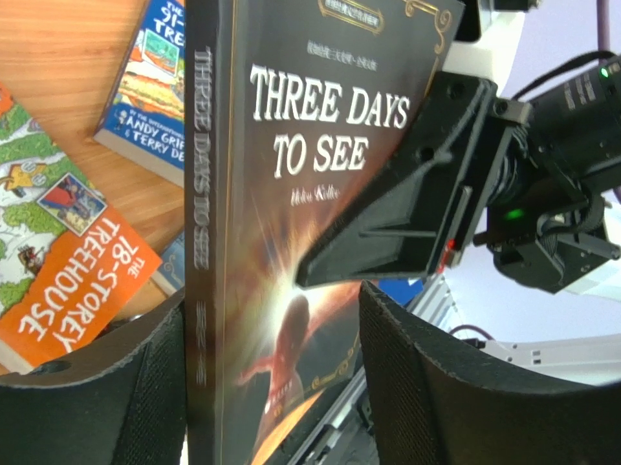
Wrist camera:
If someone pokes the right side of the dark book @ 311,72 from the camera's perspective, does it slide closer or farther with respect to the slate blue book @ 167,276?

closer

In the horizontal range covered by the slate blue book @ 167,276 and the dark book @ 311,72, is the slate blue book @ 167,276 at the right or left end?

left

